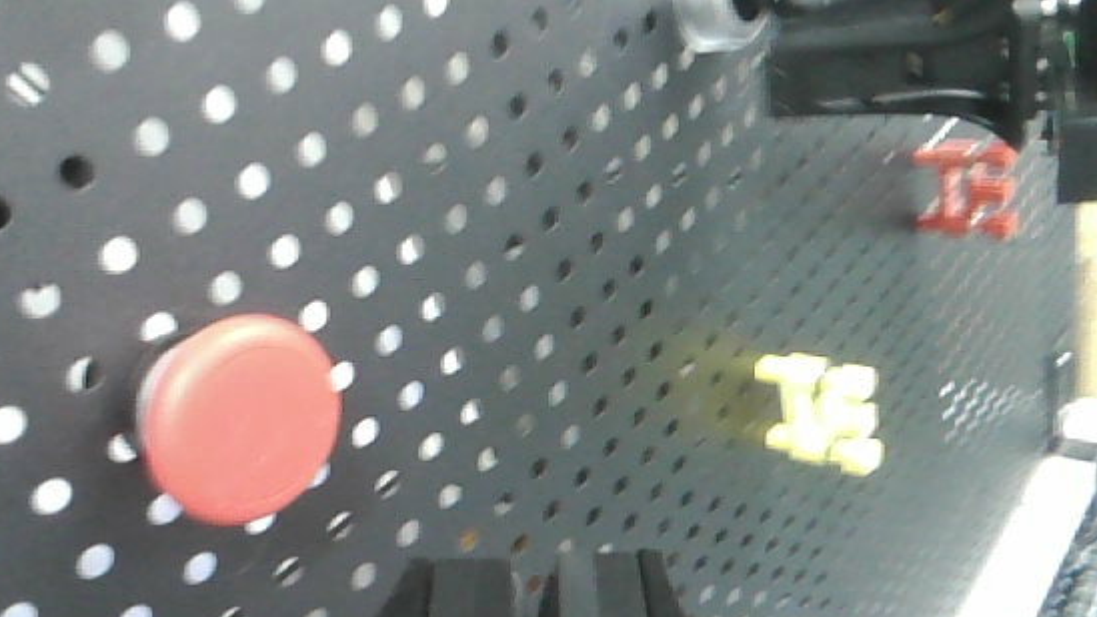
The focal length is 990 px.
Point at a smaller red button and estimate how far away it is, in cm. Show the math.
Location: (241, 405)
Edges: (209, 324), (271, 510)
Apparent size = sqrt((271 - 209)^2 + (510 - 324)^2) = 196 px
True size ≈ 3.9 cm
Distance = focal length * true size / apparent size = 990 * 3.9 / 196 = 19.7 cm
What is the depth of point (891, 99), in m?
0.28
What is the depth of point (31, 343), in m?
0.18
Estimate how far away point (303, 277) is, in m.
0.22
